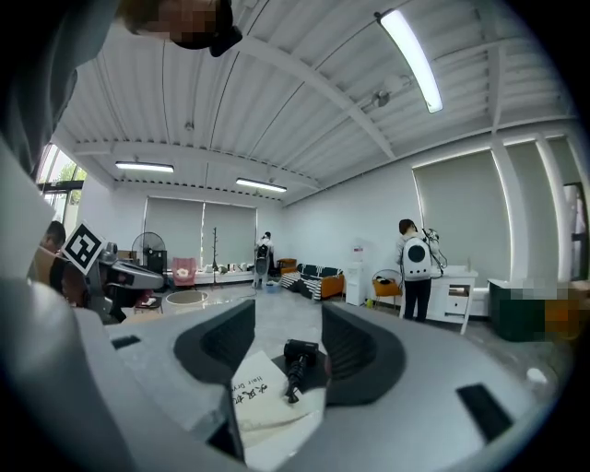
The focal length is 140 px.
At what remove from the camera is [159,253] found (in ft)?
8.30

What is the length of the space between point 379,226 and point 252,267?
364.6cm

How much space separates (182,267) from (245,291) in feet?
5.74

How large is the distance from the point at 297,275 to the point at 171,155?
374.2 cm

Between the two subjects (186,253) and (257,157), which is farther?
(186,253)

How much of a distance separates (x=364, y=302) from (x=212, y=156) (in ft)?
12.75

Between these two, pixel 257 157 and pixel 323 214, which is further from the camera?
pixel 323 214

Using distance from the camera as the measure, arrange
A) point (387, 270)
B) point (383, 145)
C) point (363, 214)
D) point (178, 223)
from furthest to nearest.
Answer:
point (178, 223) → point (363, 214) → point (387, 270) → point (383, 145)

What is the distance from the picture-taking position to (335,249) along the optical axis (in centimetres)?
314.2

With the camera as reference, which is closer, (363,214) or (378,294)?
(378,294)

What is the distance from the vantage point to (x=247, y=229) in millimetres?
4339

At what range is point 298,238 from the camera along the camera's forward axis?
428.3 cm

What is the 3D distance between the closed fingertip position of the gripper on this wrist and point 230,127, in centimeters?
229.2

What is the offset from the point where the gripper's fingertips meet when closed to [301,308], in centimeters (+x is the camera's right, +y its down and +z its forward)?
(27.6, 130.6, 229.2)

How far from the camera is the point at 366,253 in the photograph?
2.50 metres

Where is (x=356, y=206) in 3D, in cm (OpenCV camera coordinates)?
(146.1, -60.3, 273.6)

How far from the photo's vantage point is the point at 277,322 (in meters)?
1.92

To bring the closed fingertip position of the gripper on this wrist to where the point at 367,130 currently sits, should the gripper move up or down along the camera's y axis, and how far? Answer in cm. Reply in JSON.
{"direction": "up", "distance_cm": 144.0}

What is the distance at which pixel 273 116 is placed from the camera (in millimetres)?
1469

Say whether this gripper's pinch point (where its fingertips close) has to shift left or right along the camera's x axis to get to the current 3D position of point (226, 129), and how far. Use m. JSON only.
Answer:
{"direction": "left", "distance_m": 0.863}

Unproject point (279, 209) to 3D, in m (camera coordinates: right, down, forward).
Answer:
(-0.273, -0.911, 4.868)

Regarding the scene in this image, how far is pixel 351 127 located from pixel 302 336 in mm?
2940

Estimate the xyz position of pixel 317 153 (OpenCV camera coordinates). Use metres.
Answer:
(0.546, -1.484, 2.272)

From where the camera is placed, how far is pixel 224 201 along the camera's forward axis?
3901 millimetres

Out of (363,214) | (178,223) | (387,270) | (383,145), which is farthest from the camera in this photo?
(178,223)

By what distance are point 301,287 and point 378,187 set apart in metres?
2.67

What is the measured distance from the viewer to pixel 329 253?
326.9 centimetres
